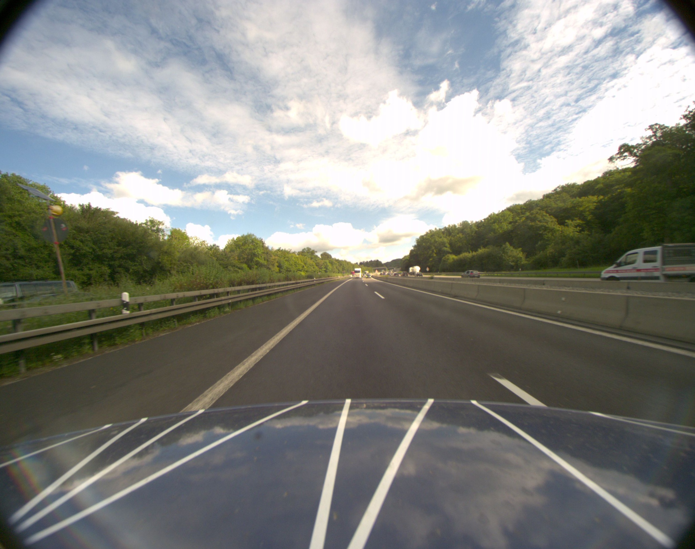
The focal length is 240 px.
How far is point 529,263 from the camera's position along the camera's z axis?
5541 centimetres

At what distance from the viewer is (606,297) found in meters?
7.80

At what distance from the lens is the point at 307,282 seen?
3395 cm

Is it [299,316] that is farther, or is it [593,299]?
[299,316]

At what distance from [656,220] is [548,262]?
17228 millimetres

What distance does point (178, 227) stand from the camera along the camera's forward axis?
6741 cm

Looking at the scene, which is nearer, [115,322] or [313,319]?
[115,322]

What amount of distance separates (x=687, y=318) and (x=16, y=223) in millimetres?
36286

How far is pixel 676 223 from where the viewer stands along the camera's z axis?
103 feet

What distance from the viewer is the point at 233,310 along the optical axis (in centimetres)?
1317

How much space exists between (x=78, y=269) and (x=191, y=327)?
977 inches

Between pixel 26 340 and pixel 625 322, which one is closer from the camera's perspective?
pixel 26 340

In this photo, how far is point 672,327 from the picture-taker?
16.7 ft

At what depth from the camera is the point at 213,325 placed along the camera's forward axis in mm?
8840

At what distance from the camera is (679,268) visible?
1158 cm

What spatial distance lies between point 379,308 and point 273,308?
18.5 feet

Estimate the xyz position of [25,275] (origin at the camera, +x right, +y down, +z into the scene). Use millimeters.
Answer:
(-24731, -146, 18693)

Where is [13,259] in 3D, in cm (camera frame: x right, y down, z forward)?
(-2534, -137, 1843)

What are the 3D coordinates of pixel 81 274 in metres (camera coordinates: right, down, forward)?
(-24.80, -0.23, 22.64)

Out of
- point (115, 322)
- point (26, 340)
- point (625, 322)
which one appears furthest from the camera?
point (115, 322)

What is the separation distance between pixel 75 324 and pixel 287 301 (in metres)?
10.4

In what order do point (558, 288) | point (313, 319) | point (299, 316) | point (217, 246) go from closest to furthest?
point (313, 319) → point (299, 316) → point (558, 288) → point (217, 246)

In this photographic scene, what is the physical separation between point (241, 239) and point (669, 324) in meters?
67.4
